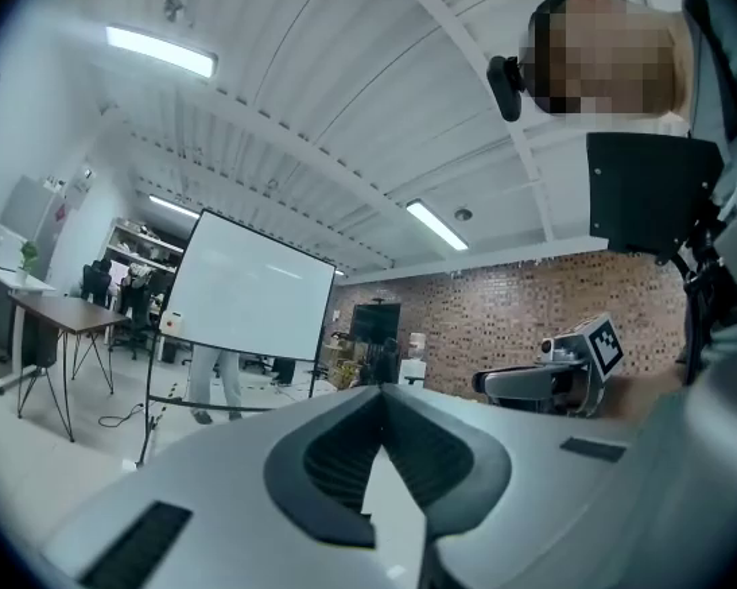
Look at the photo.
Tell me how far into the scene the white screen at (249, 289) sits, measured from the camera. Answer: 6.3 ft
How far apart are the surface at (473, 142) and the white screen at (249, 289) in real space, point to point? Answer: 10.5 ft
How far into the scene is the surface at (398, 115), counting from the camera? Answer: 6.2 ft
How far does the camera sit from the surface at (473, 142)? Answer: 6.6 ft
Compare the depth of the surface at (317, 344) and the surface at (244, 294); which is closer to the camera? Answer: the surface at (244, 294)
